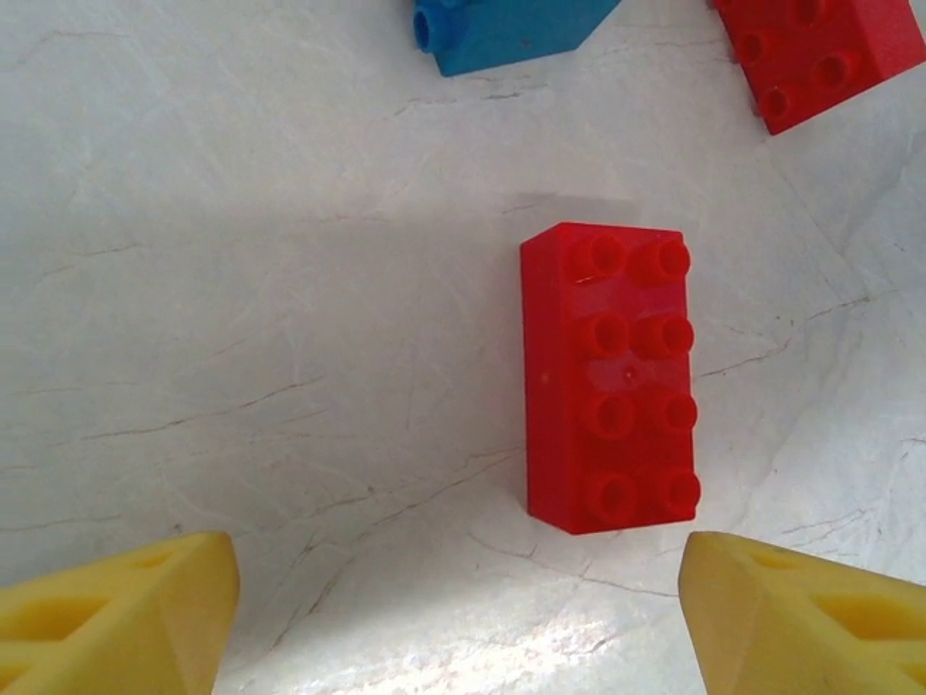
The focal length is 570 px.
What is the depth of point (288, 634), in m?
0.112
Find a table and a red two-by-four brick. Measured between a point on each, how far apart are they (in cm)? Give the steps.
Table: pixel (219, 288), depth ≈ 11.2 cm
Red two-by-four brick: pixel (609, 381), depth ≈ 11.7 cm
Offset in the image plane ≈ 8.1 cm
Depth offset = 11.7 - 11.2 = 0.5 cm
Straight-line distance = sqrt(offset in the image plane^2 + depth offset^2) = sqrt(8.1^2 + 0.5^2) = 8.1 cm
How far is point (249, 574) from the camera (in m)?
0.110
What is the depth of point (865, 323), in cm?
16.9
